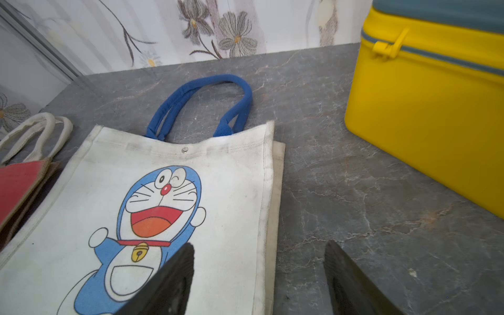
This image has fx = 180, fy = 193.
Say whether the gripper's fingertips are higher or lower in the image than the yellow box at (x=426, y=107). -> Lower
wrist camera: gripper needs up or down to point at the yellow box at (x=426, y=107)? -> Up
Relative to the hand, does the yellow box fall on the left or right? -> Right
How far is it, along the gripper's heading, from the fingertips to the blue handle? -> ~310 mm
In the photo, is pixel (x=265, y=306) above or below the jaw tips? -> Below
